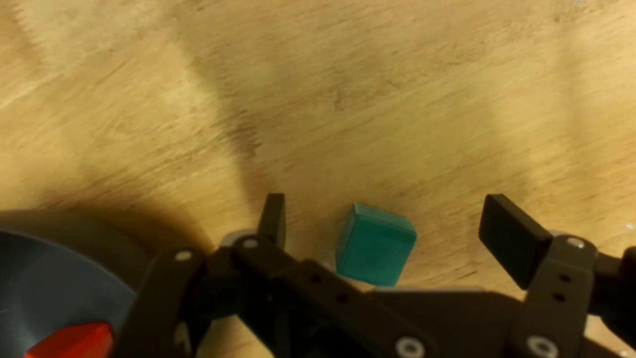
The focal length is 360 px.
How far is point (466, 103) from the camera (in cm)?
18.9
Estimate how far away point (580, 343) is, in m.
0.071
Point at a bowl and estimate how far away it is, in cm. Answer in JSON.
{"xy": [49, 286], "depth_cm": 22.4}
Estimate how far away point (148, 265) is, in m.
0.172
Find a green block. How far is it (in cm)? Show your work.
Pixel: (378, 246)
Edges: (341, 236), (407, 258)
Size in pixels = √((407 − 341)² + (258 − 236)²) = 70 px
True size ≈ 3.6 cm
Distance = focal length × true size ÷ size in pixels = 360 × 3.6 ÷ 70 = 18.5 cm
